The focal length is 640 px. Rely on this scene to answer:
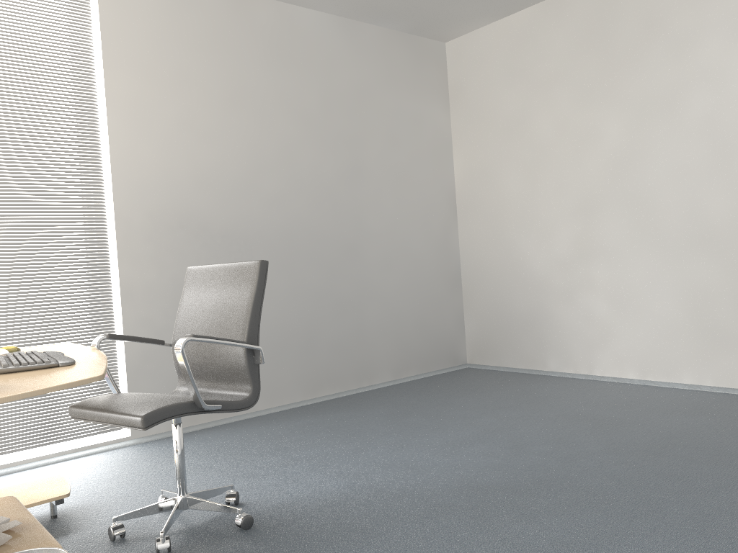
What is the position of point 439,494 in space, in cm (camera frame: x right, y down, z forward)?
(30, 93, 272)

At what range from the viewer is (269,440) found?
379 cm

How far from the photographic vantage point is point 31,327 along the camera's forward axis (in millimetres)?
3645

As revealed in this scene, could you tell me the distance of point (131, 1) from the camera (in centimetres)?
401

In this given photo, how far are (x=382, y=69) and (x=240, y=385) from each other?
11.7ft

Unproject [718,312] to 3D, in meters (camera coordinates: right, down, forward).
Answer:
(2.30, 0.24, 4.21)

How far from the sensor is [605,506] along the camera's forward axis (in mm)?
2462

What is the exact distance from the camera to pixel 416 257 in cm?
554

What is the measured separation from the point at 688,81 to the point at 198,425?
3.97 m

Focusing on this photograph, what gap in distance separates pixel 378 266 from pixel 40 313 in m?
2.54

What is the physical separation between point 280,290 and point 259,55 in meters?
1.70

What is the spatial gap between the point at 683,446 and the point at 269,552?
2.09 m

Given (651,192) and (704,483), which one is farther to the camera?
(651,192)

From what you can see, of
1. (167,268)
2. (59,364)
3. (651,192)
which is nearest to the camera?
(59,364)

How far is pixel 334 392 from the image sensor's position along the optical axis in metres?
4.92

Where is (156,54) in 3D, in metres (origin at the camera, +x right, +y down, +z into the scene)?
(-1.36, -1.43, 4.10)

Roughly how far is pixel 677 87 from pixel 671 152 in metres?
0.43

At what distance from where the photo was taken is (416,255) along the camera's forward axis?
5537 mm

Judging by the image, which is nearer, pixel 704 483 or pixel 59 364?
pixel 59 364

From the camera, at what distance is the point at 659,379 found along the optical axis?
4.54 meters

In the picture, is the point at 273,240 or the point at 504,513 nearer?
the point at 504,513

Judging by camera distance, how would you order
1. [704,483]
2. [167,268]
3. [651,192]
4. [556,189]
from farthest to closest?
[556,189] → [651,192] → [167,268] → [704,483]

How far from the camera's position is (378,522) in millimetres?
2462
